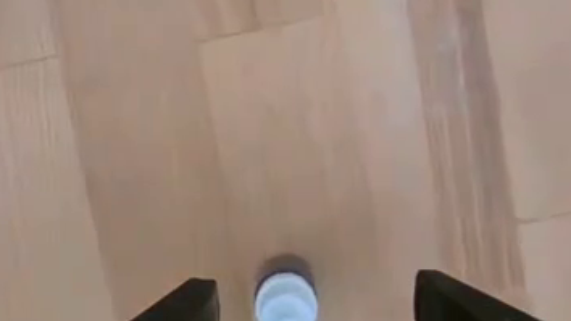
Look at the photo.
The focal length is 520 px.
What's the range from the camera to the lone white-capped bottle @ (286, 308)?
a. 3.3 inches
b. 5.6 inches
b
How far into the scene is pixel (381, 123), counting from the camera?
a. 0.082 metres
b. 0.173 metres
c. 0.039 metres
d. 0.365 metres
b
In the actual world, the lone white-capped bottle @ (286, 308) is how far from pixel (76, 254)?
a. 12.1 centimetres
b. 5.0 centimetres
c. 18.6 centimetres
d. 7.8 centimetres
d
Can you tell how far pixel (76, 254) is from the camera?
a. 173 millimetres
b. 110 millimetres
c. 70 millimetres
a
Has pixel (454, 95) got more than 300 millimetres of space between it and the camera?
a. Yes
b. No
b
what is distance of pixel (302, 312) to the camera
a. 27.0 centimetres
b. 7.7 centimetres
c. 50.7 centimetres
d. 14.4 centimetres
d
